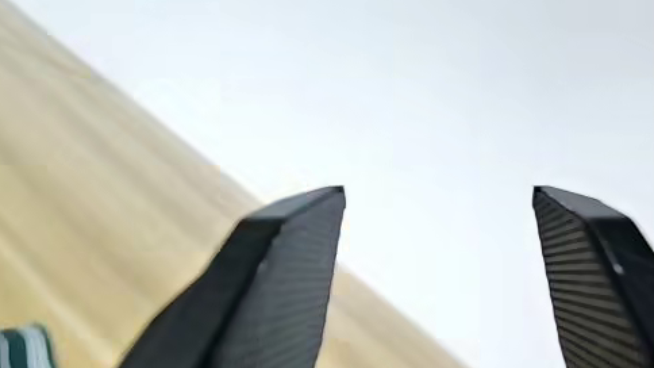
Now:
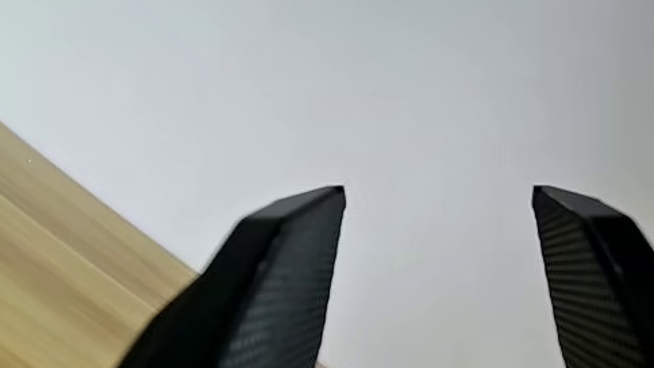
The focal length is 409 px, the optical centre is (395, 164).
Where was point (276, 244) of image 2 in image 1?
on the gripper
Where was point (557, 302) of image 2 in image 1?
on the gripper
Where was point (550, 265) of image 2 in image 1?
on the gripper
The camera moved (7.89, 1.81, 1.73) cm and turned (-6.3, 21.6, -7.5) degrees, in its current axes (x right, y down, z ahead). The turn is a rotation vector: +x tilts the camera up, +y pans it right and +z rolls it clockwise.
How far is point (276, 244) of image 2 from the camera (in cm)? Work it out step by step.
In image 1: it moves with the camera, so can't triangulate
Estimated depth ≈ 6.7 cm
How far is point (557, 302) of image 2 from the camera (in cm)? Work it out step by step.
In image 1: it moves with the camera, so can't triangulate
Estimated depth ≈ 8.7 cm
